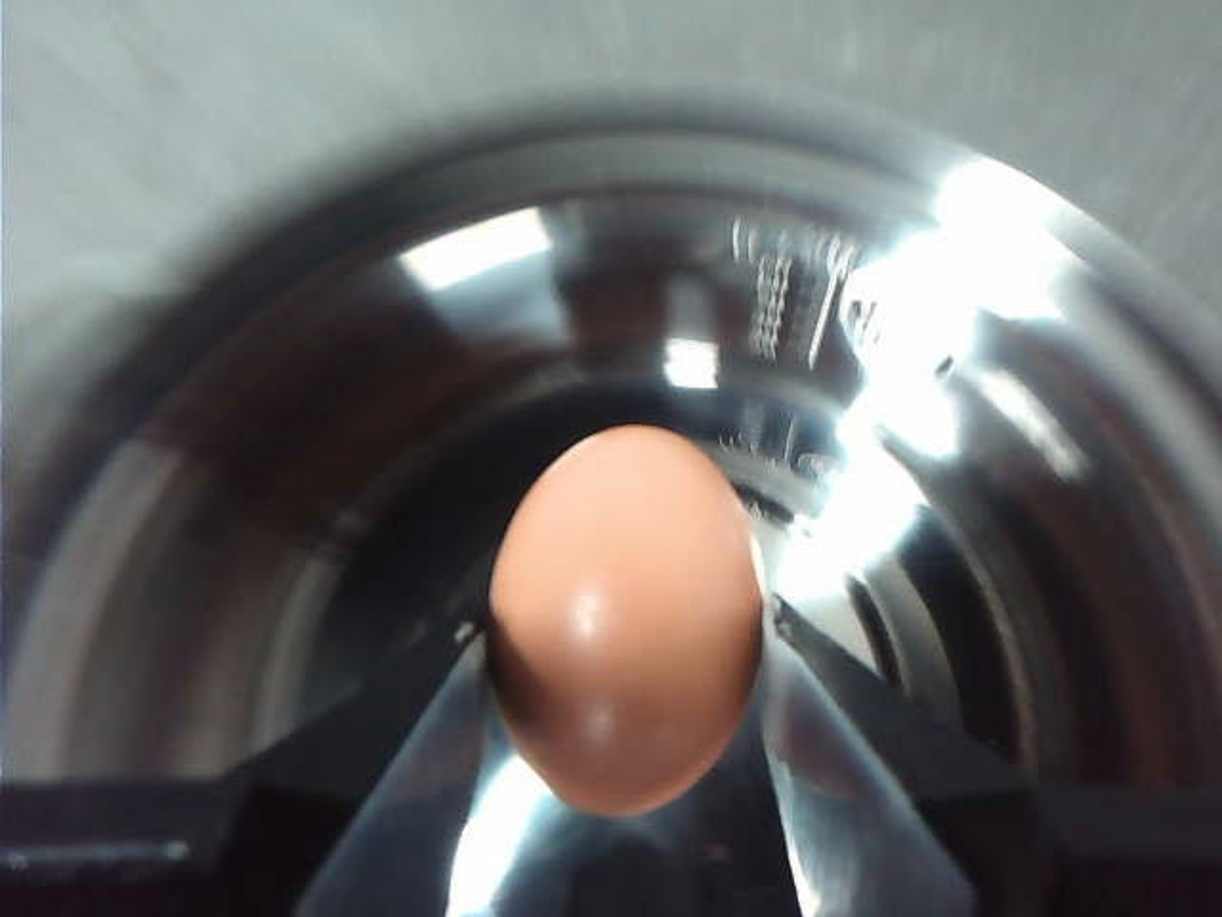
Operator: Jaw opening for the egg @ 625,600?
Robot: 0.04 metres
Operator: Next: overall length of the egg @ 625,600.
Robot: 0.05 metres
Operator: How far off is the egg @ 625,600 from whoever took this picture?
Robot: 0.11 metres
